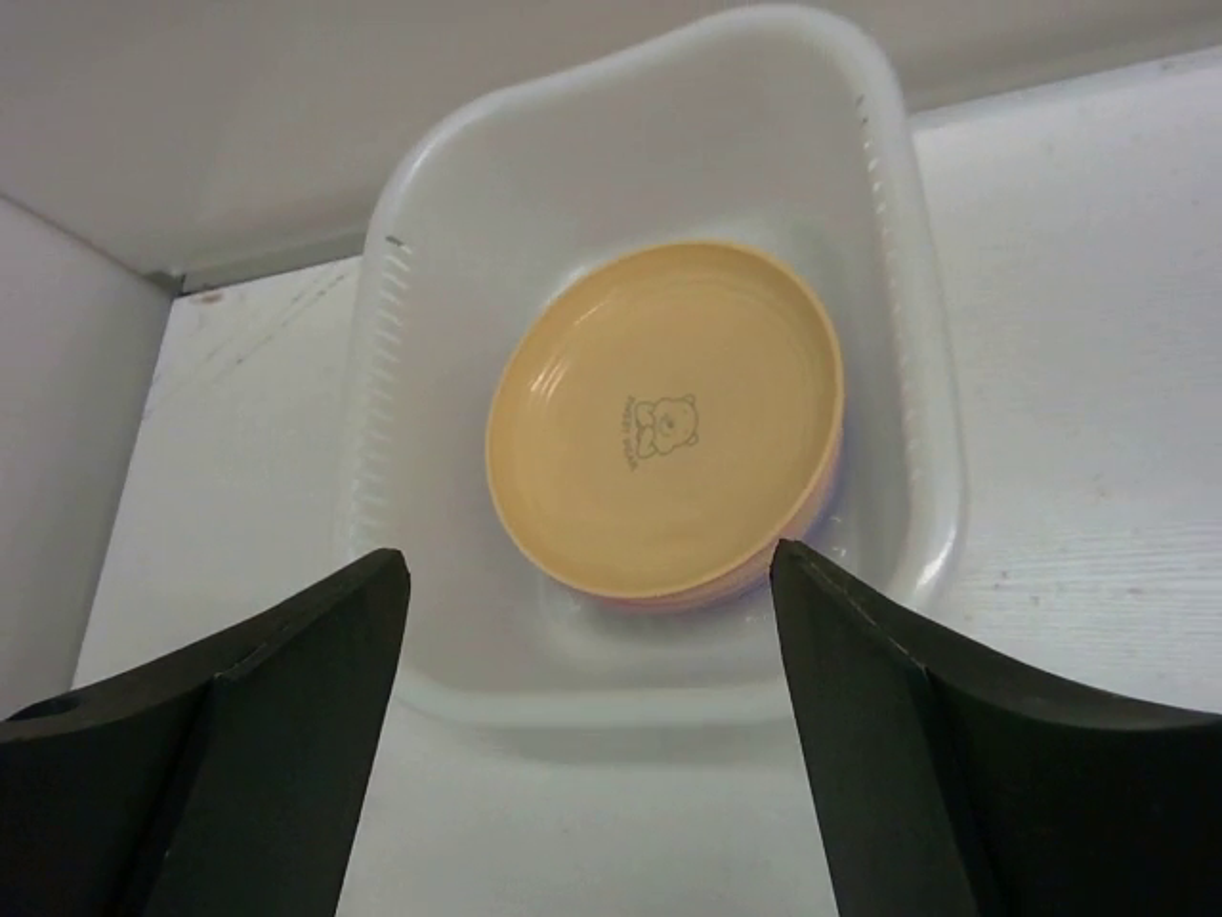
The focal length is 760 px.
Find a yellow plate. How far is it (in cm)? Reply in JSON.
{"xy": [669, 405], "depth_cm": 43.0}
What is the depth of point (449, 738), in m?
0.476
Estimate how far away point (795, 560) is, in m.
0.133
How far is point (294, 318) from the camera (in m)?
0.661
